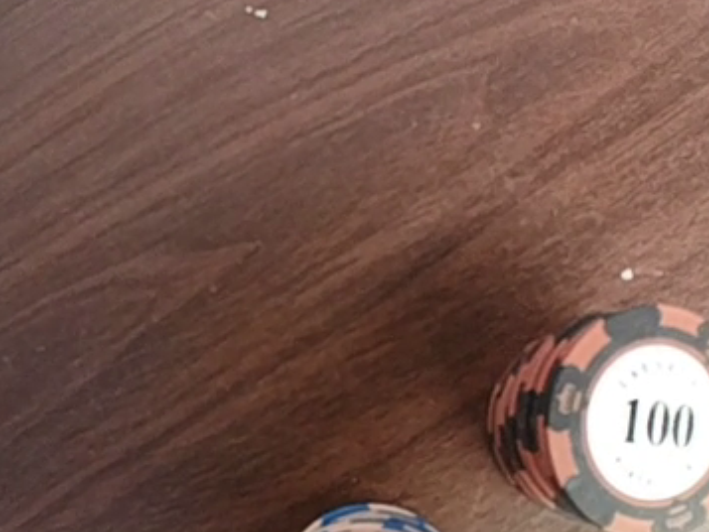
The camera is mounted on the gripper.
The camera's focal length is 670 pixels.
Of the two, the point at (652,288) and the point at (586,465), the farther is the point at (652,288).
The distance between the lens and the point at (366,90) is 16 centimetres.
The picture puts the point at (529,28) at a depth of 16 centimetres.
The camera is separated from the point at (286,203) by 15 centimetres.
The direct distance between the point at (529,28) and the point at (586,465) works out to 11 centimetres.
In this image, the depth of the point at (439,14) is roughly 16 centimetres.
